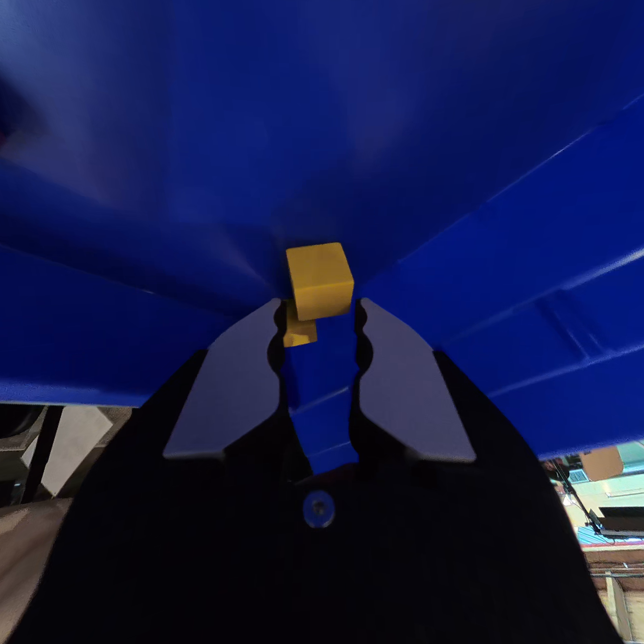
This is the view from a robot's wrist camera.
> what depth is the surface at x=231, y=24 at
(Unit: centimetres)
6.3 centimetres
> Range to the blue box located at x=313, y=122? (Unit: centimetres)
8.3 centimetres
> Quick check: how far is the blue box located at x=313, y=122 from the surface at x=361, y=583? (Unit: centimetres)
11.0 centimetres
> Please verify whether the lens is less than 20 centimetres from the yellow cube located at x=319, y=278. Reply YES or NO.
YES
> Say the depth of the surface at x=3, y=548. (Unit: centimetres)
20.9 centimetres
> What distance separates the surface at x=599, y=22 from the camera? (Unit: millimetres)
76 millimetres
